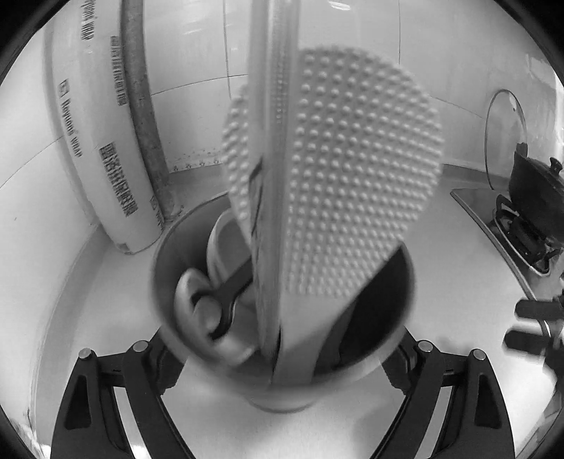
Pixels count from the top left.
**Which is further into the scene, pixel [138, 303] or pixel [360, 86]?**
Pixel [138, 303].

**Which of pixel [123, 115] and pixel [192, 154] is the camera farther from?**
Pixel [192, 154].

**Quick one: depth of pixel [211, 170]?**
0.349 m.

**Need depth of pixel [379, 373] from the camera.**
0.139 m.

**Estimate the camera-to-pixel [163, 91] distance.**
0.247 m.

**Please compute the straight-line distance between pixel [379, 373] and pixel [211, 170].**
0.375 m.

